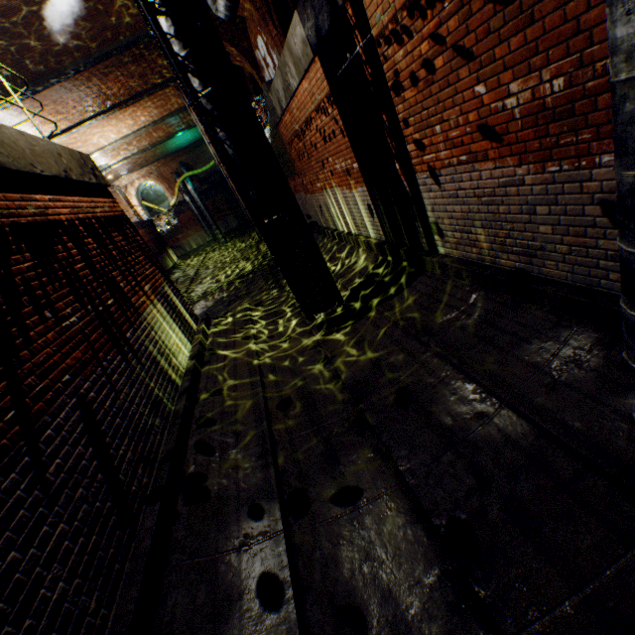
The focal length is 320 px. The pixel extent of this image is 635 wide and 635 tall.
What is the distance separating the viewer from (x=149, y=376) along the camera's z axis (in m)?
4.51

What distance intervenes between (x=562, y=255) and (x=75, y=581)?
481cm

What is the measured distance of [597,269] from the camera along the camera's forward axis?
2822mm

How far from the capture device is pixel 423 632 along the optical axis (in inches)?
83.5

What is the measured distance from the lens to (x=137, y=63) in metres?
14.2

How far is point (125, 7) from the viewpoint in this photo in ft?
34.6

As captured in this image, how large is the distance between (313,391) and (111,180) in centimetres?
3376

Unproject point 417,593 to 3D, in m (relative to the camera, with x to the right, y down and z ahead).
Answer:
(0.73, 2.01, 2.31)

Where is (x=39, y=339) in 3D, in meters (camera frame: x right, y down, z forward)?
(-2.63, 0.21, 3.00)

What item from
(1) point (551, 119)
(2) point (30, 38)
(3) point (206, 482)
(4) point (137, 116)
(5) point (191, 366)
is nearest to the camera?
(1) point (551, 119)

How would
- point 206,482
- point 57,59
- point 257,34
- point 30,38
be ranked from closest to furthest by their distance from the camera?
point 206,482
point 30,38
point 57,59
point 257,34

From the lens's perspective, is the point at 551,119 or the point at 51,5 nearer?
the point at 551,119

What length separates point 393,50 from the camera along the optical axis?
376cm

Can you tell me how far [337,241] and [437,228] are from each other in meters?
5.21

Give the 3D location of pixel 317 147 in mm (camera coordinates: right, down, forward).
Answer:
(-12, -4271, 7969)

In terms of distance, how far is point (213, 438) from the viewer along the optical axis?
422cm

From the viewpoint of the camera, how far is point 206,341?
7223mm

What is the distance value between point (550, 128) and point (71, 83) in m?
18.0

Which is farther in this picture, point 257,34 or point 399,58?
point 257,34

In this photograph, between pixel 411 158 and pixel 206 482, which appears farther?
pixel 411 158

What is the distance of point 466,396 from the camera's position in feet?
11.2

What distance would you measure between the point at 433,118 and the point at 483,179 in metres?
0.97

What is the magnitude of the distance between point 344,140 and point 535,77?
4.28 metres
